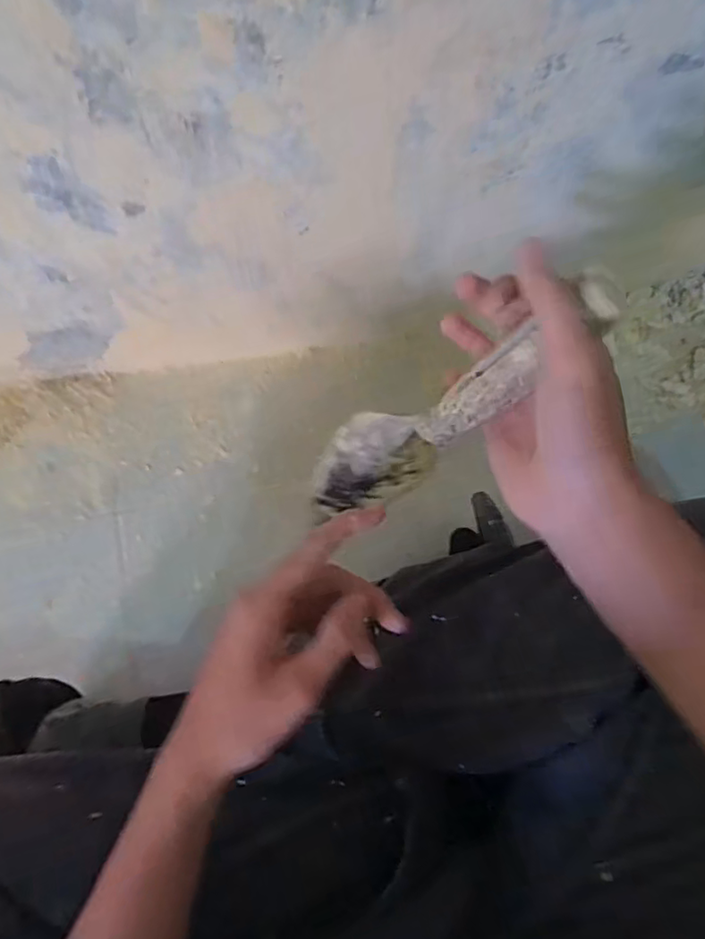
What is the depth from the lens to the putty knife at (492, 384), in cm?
36.0
